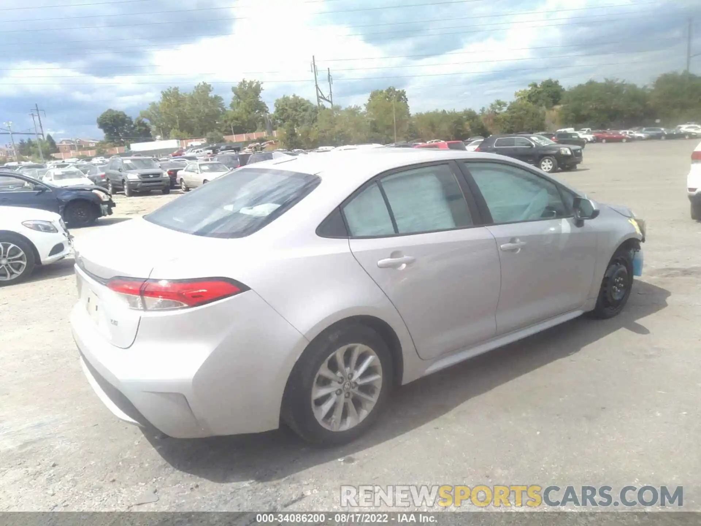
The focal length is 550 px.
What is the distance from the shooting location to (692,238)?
27.6 ft

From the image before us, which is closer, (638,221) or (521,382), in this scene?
(521,382)

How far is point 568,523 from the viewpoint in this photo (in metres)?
2.57

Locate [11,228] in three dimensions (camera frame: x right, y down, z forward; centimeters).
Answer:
(-464, -47, 757)

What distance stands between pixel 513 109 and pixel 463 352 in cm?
6834

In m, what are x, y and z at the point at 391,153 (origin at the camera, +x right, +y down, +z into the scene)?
(0.29, -0.76, 3.84)

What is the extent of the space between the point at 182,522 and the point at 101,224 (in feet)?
43.1

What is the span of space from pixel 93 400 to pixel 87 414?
0.69 ft

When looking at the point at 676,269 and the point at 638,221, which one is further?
the point at 676,269

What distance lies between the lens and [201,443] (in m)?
3.34

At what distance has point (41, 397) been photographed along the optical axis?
160 inches

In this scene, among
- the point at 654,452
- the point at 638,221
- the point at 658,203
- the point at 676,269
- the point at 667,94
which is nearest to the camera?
the point at 654,452

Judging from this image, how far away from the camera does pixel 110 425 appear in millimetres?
3598

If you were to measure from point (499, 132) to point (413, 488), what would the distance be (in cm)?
6592

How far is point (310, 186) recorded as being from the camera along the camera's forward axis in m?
3.30

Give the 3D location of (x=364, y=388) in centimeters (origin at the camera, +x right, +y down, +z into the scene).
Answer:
(8, 74, 324)

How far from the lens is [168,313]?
8.72 feet

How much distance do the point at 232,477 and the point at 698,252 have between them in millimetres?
7131

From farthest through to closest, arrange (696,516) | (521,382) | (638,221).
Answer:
(638,221) > (521,382) > (696,516)

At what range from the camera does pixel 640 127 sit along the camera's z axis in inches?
1912

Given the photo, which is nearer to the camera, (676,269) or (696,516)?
(696,516)

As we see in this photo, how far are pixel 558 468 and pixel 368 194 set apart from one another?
1866mm

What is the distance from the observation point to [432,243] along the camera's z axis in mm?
3451
